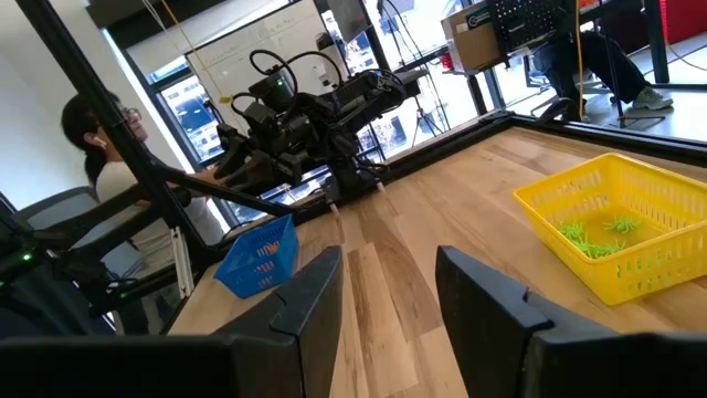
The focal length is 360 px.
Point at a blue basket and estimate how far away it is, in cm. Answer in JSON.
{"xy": [256, 269], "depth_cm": 53.5}
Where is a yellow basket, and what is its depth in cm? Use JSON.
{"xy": [614, 186], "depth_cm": 37.3}
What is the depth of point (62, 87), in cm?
256.1
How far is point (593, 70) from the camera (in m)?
2.625
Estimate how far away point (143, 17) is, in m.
3.100
